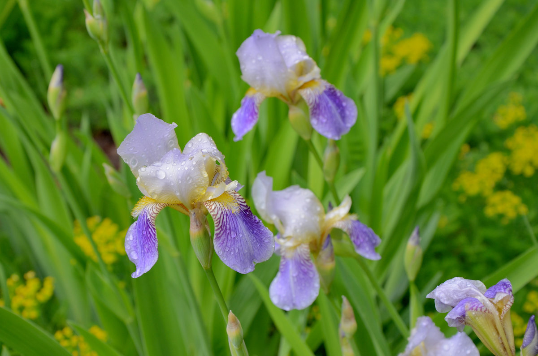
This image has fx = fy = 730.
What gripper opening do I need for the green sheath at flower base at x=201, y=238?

1.0 centimetres

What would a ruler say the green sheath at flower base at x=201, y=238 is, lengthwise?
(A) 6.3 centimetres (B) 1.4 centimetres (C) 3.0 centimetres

C

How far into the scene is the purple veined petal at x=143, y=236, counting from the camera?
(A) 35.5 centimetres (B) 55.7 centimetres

A

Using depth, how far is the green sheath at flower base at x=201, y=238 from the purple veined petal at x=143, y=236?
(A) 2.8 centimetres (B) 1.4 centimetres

A

